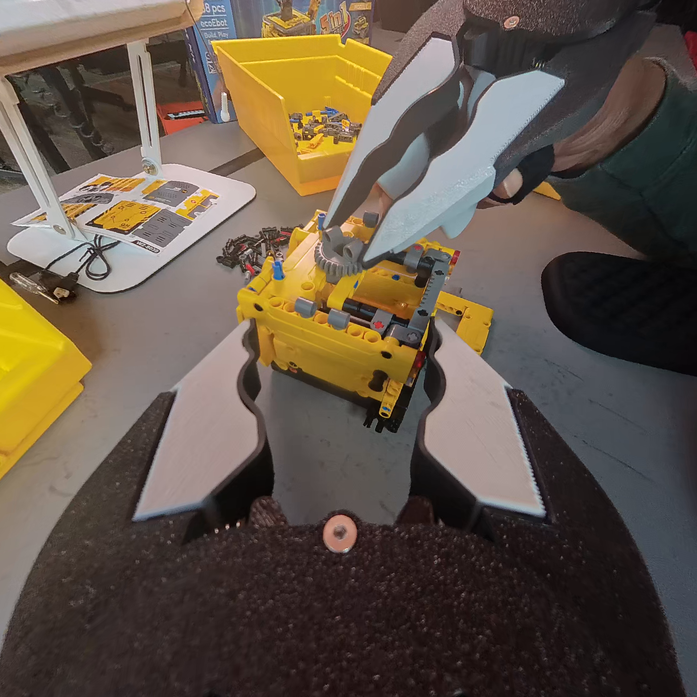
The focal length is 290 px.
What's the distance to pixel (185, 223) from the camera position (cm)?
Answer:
around 32.7 centimeters
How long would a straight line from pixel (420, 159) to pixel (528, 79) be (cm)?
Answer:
around 5.7 centimeters
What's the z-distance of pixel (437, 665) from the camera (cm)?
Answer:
around 3.9 centimeters
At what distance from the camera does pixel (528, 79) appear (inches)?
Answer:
around 4.7 inches
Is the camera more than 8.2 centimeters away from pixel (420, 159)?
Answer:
yep
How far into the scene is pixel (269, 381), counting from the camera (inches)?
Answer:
around 8.7 inches
